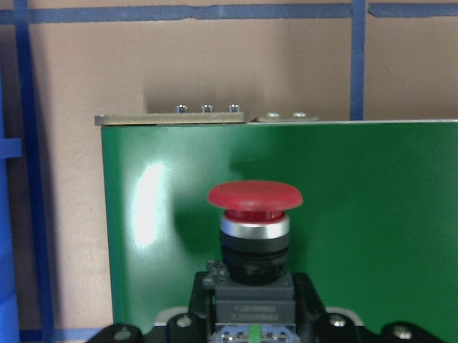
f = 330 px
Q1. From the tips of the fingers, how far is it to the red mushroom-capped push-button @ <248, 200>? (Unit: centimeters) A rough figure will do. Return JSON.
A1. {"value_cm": 5}

